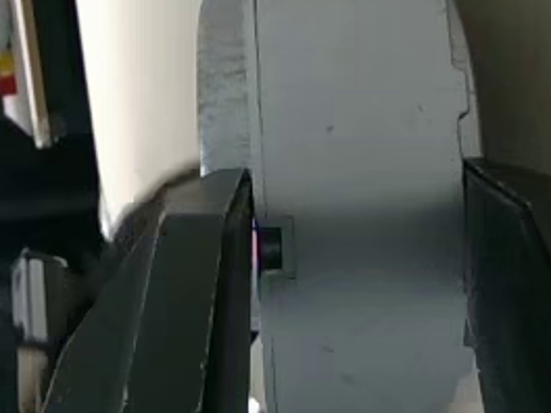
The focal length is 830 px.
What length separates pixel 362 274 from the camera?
0.322 ft

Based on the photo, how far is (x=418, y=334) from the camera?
102 mm

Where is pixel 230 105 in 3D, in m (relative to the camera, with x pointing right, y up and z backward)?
(-0.005, 0.013, -0.102)

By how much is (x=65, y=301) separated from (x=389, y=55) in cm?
16.4

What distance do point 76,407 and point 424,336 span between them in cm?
5.1

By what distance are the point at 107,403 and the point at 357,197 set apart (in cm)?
4.1

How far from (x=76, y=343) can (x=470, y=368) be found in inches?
2.14

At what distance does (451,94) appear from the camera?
94mm

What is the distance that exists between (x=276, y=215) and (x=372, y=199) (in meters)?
0.01

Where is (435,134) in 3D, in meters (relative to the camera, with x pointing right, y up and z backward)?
(0.018, 0.008, -0.094)

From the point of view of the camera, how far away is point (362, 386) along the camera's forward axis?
10.7 cm

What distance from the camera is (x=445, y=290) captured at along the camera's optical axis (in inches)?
3.91

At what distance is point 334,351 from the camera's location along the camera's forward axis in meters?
0.10

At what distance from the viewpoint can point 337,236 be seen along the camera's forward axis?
3.79 inches

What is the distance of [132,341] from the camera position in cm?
6.8

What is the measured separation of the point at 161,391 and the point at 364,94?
0.147ft

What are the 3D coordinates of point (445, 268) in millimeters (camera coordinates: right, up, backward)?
(20, -7, -98)

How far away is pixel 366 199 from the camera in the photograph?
3.73 inches
